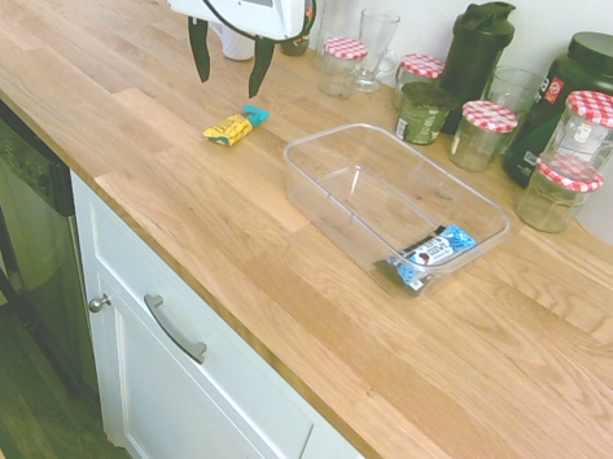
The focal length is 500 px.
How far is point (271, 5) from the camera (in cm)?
62.1
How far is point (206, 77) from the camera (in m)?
0.758
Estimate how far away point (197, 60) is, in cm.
73.9
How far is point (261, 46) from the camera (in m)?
0.665
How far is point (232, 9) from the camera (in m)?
0.655
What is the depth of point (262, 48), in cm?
66.6
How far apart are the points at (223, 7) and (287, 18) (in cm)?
9.7
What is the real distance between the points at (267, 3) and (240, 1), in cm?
3.9
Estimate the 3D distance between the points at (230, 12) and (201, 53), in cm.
8.9
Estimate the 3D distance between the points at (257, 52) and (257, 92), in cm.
6.6
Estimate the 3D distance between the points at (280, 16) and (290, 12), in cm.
1.5
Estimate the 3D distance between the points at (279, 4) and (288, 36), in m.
0.041
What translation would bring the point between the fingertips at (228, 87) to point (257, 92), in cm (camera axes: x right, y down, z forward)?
4.1, 1.2, -2.2
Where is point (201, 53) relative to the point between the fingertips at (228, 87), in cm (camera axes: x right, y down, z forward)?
-3.9, -4.6, -1.5
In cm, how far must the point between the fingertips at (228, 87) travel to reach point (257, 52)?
8.7
